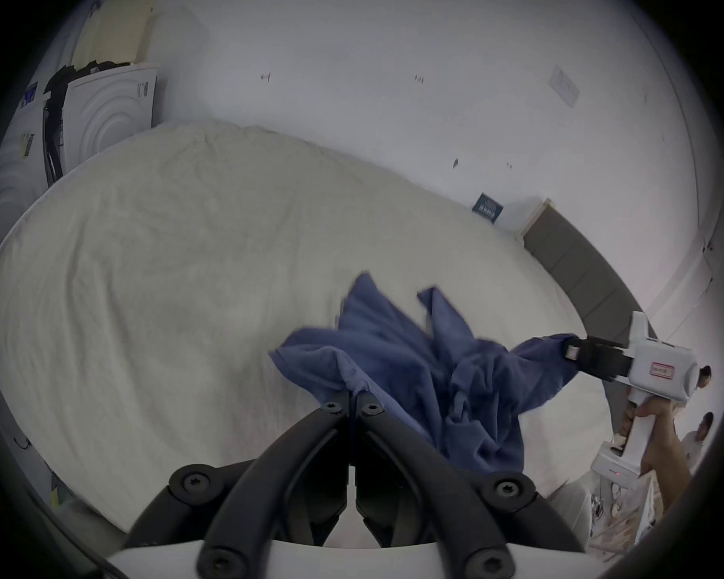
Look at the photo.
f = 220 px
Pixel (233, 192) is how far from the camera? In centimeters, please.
36.1 cm.
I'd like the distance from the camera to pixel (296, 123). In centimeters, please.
81.2 cm.
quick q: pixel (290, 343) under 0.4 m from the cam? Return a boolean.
True
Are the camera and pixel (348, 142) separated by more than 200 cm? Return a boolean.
False
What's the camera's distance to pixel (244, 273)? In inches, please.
10.2 in.
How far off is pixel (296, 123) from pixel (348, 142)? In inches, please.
10.2 in.
